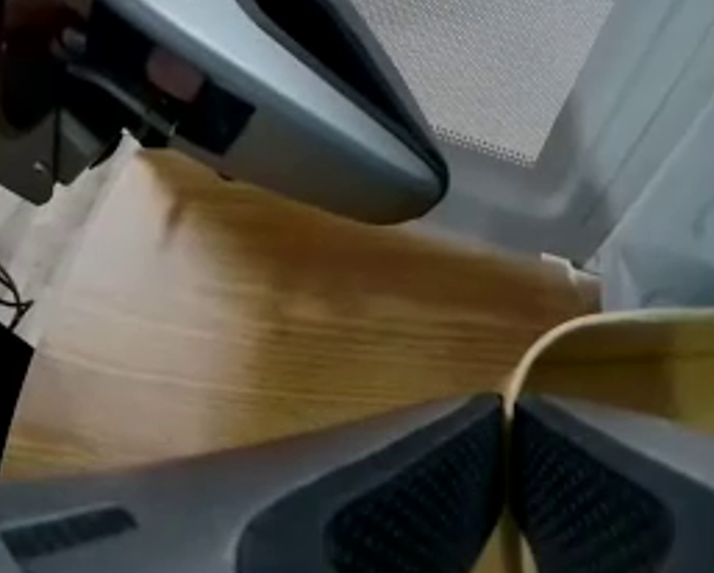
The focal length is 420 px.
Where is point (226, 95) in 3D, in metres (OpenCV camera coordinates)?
(-0.031, -0.040, 0.089)

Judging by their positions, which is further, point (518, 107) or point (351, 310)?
point (351, 310)

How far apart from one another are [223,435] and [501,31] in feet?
0.800

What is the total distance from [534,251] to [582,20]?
0.156m

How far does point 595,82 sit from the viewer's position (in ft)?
0.523

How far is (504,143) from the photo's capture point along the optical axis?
0.212 m

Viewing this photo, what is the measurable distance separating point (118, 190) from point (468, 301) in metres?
0.242

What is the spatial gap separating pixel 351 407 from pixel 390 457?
0.155 meters

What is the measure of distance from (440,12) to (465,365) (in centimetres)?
19.2

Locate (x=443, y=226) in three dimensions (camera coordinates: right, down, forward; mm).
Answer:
(55, -38, 271)

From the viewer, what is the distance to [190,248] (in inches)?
10.51

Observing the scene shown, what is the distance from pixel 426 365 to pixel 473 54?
0.172m

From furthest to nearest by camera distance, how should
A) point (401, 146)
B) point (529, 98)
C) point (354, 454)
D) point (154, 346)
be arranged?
1. point (154, 346)
2. point (529, 98)
3. point (401, 146)
4. point (354, 454)

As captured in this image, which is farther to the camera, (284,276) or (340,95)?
(284,276)

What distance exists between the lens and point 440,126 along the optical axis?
0.720ft

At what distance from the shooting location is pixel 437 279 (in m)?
0.262

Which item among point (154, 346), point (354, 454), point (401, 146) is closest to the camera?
point (354, 454)

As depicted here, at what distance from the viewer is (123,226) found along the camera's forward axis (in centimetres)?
27.1

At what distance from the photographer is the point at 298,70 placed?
0.097 meters

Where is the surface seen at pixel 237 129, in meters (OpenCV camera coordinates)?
(-0.029, -0.035, 0.097)

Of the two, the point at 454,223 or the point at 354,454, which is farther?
the point at 454,223

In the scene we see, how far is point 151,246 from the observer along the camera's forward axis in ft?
0.875

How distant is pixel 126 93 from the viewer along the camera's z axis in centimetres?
9.6
